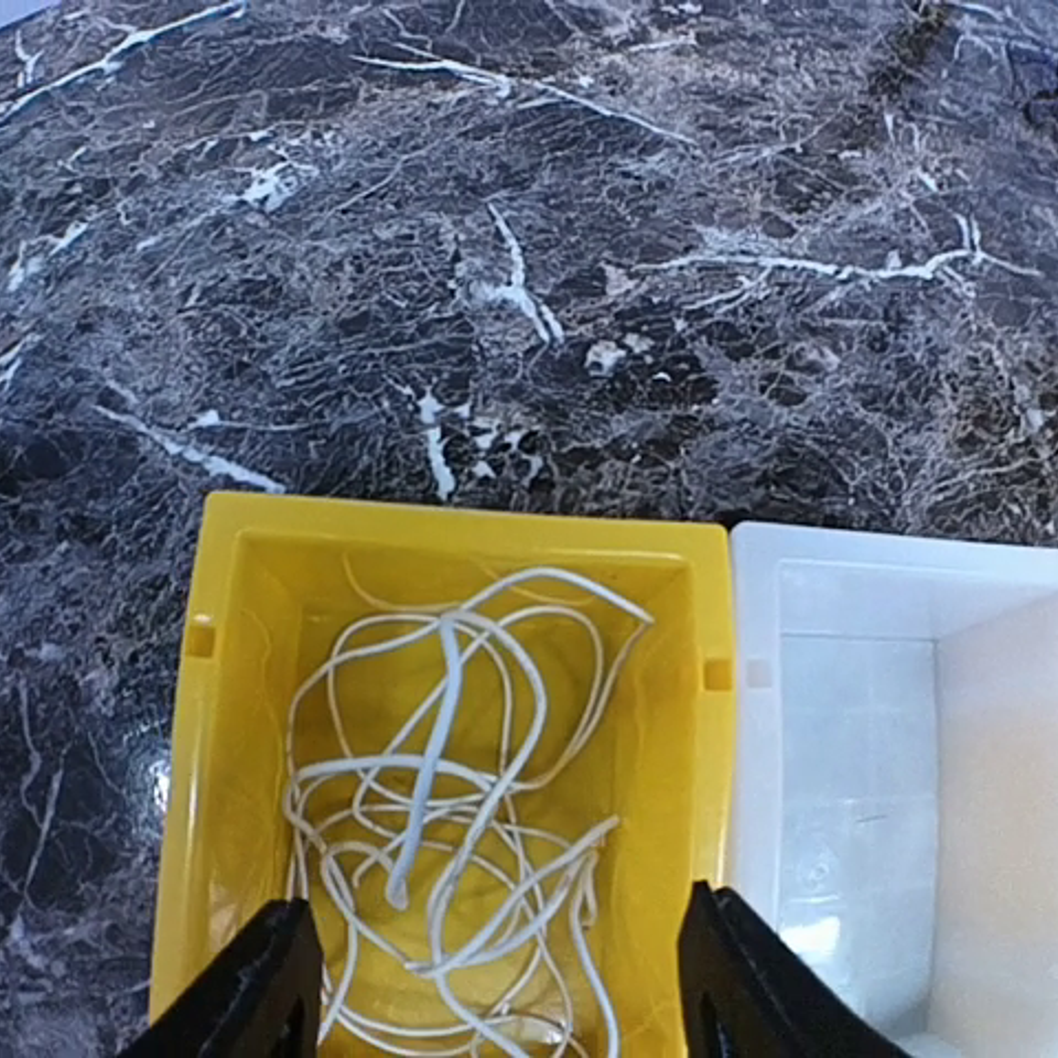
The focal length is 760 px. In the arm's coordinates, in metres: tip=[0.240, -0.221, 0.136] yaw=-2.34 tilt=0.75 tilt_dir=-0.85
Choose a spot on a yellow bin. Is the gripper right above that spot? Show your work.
Yellow bin: at (289, 567)
Where the gripper would land: (471, 858)
Gap right in the picture: about -0.044 m
Gap up in the picture: about 0.071 m
Picture right, in the arm's axes = (cos(yaw), sin(yaw)) = (cos(-2.34), sin(-2.34)) = (-0.696, -0.718)
Picture up, in the arm's axes = (-sin(yaw), cos(yaw)) = (0.718, -0.696)
Move = gap right * picture right + gap up * picture up = -0.044 * (-0.696, -0.718) + 0.071 * (0.718, -0.696) = (0.082, -0.018) m
Target = tip + move = (0.240, -0.221) + (0.082, -0.018) = (0.322, -0.239) m
Distance to move = sqrt(0.082^2 + (-0.018)^2) = 0.084 m
Lined up (within 0.02 m)? 0.084 >= 0.02, so no
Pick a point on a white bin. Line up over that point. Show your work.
White bin: at (926, 792)
Where the gripper would land: (471, 858)
Gap right in the picture: about 0.158 m
Gap up in the picture: about 0.005 m
Picture right, in the arm's axes = (cos(yaw), sin(yaw)) = (cos(-2.34), sin(-2.34)) = (-0.696, -0.718)
Picture up, in the arm's axes = (-sin(yaw), cos(yaw)) = (0.718, -0.696)
Move = gap right * picture right + gap up * picture up = 0.158 * (-0.696, -0.718) + 0.005 * (0.718, -0.696) = (-0.106, -0.117) m
Target = tip + move = (0.240, -0.221) + (-0.106, -0.117) = (0.134, -0.338) m
Distance to move = sqrt((-0.106)^2 + (-0.117)^2) = 0.158 m
Lined up to begin with (within 0.02 m)? 0.158 >= 0.02, so no
